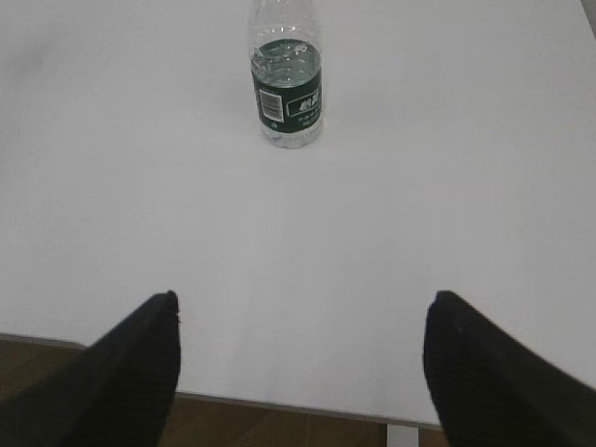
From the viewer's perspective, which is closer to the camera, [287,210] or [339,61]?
[287,210]

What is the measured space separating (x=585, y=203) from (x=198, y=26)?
437 millimetres

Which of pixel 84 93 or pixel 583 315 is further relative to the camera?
pixel 84 93

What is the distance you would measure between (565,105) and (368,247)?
26.1 cm

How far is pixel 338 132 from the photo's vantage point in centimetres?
45.0

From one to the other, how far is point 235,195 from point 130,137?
0.406ft

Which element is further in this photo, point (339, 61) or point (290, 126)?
point (339, 61)

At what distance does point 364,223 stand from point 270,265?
0.282 ft

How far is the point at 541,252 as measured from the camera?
1.230ft

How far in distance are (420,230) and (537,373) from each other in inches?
12.35

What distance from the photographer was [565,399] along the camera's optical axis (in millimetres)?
73

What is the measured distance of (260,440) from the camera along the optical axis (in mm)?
930

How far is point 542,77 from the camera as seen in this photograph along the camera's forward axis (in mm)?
487

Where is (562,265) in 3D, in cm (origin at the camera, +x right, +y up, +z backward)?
(20.5, -3.2, -36.9)

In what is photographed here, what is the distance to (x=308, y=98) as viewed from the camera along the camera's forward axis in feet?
1.295

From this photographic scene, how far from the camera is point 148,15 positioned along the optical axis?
551 mm

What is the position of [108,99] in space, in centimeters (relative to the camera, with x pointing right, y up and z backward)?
(-19.0, 12.4, -47.7)

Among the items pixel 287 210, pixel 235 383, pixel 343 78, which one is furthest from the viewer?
pixel 343 78

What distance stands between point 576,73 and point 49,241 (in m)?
0.529

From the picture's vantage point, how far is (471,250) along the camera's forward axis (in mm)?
377

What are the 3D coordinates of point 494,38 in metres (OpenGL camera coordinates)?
(0.219, 0.207, -0.524)

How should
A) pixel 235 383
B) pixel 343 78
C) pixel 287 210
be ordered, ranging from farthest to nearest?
1. pixel 343 78
2. pixel 287 210
3. pixel 235 383

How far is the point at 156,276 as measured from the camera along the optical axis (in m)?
0.369
